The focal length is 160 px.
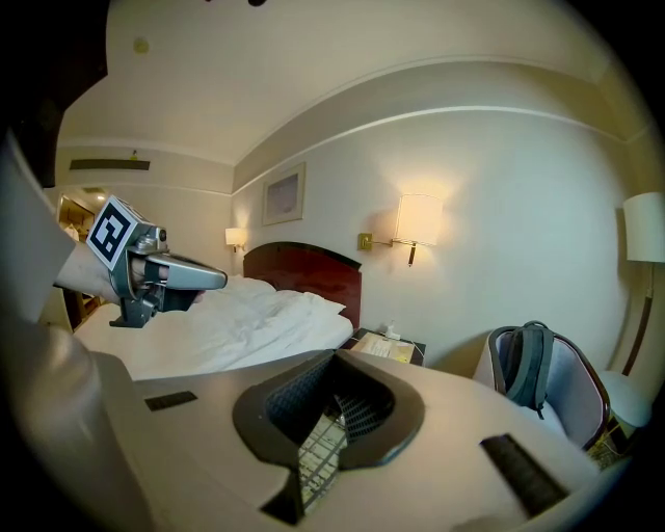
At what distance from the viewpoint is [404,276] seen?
1030 millimetres

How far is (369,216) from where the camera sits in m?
1.143

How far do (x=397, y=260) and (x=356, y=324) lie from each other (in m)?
0.619

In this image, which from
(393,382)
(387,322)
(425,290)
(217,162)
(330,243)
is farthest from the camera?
(217,162)

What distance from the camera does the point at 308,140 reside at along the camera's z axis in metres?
1.446

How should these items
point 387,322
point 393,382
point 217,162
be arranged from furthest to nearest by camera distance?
point 217,162, point 387,322, point 393,382

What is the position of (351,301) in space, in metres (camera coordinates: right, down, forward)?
(0.168, 0.268, 1.275)

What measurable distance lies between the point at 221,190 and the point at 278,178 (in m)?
1.704

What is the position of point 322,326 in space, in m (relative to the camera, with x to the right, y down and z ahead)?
(-0.059, 0.387, 1.024)

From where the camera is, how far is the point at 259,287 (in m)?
1.619

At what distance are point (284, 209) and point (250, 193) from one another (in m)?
1.009

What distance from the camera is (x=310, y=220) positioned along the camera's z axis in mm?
1490

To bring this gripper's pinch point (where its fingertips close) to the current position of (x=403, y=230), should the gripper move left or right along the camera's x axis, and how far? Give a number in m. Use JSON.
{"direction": "right", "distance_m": 0.407}

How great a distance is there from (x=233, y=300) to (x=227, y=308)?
160 mm

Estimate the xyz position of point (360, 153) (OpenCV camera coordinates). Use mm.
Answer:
(240, -971, 1129)

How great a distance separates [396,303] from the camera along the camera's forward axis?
1.076m

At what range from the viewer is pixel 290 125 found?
5.305ft

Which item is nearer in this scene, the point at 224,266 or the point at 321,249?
the point at 321,249

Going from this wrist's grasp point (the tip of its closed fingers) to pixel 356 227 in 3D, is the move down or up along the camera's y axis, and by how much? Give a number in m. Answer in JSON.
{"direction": "up", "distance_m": 0.388}

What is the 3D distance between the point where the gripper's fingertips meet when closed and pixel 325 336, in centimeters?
93.8

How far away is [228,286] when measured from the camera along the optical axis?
160.3 cm

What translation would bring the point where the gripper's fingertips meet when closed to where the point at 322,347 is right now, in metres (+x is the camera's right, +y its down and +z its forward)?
(-0.045, 0.411, 0.771)

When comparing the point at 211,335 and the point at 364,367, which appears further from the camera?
the point at 211,335

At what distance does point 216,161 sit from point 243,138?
91.6 cm

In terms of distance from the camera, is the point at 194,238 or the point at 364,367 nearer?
the point at 364,367

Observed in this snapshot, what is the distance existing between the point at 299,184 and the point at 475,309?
73.58 inches

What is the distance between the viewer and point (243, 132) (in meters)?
1.758
